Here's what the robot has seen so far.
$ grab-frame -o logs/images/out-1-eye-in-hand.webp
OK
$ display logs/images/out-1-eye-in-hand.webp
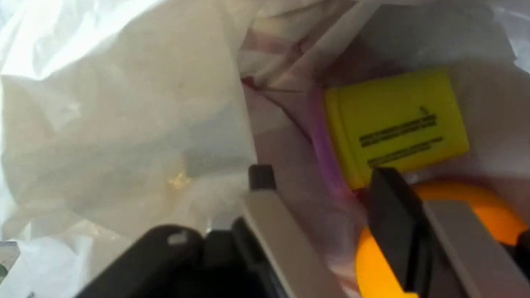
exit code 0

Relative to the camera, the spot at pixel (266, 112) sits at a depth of 22cm.
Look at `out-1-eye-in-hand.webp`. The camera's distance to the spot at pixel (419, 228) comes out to 14cm.
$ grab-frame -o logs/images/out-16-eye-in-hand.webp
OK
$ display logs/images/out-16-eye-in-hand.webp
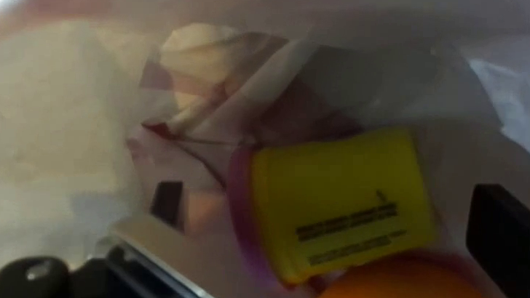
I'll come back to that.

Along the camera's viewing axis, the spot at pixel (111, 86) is 14cm out.
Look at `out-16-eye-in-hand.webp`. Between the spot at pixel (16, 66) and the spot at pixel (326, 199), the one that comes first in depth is the spot at pixel (16, 66).
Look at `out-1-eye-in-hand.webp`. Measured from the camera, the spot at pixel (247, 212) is 13cm away.
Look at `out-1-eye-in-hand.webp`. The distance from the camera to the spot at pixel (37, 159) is 16cm.
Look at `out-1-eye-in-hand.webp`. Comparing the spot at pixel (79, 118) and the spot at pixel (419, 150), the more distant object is the spot at pixel (419, 150).
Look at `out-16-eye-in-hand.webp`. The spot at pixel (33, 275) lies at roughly 10cm from the camera.
